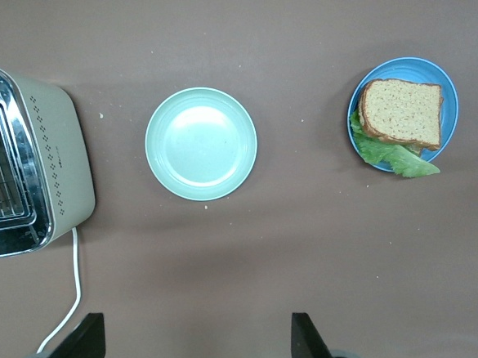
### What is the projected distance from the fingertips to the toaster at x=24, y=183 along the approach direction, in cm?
25.2 centimetres ahead.

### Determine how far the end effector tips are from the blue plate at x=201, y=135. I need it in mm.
Approximately 449 millimetres.

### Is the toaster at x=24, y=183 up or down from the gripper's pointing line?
Move up.

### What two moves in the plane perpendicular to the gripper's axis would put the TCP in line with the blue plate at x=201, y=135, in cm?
Move 2.3 centimetres left and 14.2 centimetres up.

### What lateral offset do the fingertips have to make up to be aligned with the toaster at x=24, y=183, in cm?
Estimate: 24.5 centimetres left.

